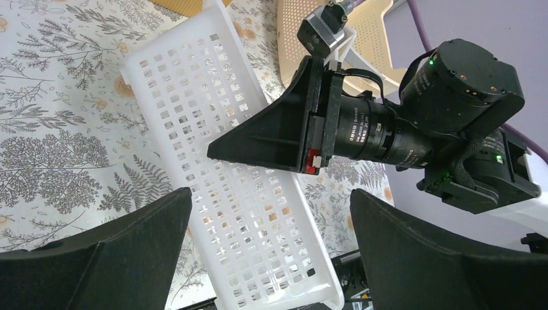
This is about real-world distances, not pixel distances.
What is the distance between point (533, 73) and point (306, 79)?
0.743 m

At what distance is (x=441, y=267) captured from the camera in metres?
0.069

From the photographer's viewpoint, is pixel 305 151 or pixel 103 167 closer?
pixel 305 151

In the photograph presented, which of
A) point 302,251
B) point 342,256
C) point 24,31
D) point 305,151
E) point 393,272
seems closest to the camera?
point 393,272

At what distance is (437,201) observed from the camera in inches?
32.28

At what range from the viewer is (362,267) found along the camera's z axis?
634mm

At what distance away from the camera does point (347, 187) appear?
2.345 ft

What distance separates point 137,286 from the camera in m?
0.091

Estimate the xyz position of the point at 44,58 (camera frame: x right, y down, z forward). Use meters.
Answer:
(-0.307, -0.133, 0.366)

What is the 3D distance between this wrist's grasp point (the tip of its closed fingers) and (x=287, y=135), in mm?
98

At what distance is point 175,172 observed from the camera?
0.834 feet

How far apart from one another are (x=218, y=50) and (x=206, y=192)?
13.1 cm

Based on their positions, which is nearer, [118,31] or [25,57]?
[25,57]

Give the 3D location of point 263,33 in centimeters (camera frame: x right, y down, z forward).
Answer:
(-2.9, -30.0, 66.7)

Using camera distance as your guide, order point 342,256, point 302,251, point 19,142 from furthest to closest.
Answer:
point 342,256 > point 19,142 > point 302,251

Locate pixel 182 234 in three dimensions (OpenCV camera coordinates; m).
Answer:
(-0.046, 0.038, 0.138)

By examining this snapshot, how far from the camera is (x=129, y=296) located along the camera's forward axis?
8.6cm

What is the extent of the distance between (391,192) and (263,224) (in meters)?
0.738

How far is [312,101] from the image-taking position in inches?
9.09

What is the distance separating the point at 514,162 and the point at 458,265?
274 mm

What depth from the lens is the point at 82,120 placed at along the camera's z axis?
1.227 ft

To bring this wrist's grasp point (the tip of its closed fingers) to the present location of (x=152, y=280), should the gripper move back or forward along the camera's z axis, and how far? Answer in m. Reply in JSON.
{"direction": "back", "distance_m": 0.047}

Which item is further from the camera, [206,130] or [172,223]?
[206,130]

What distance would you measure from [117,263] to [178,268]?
0.360 metres

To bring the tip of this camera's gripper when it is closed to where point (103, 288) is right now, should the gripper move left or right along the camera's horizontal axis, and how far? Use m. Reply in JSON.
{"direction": "left", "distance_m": 0.044}

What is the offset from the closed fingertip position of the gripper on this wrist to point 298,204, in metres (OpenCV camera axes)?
(0.023, 0.023, 0.103)
